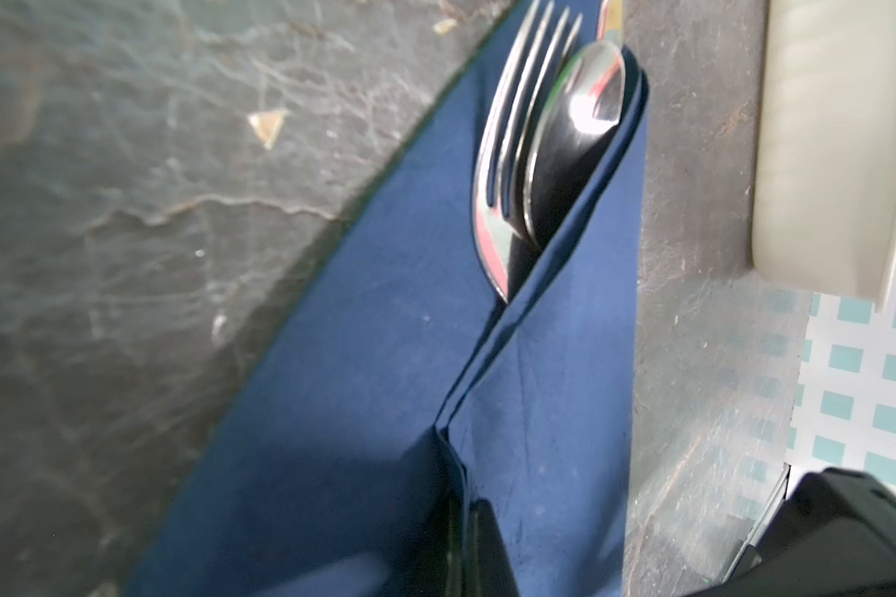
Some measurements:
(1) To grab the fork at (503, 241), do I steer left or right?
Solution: The lateral correction needed for the fork is to the right.
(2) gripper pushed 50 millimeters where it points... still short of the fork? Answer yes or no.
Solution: No
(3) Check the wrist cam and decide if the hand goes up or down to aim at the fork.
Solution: For the fingers to point right at the fork, the wrist-cam view says move up.
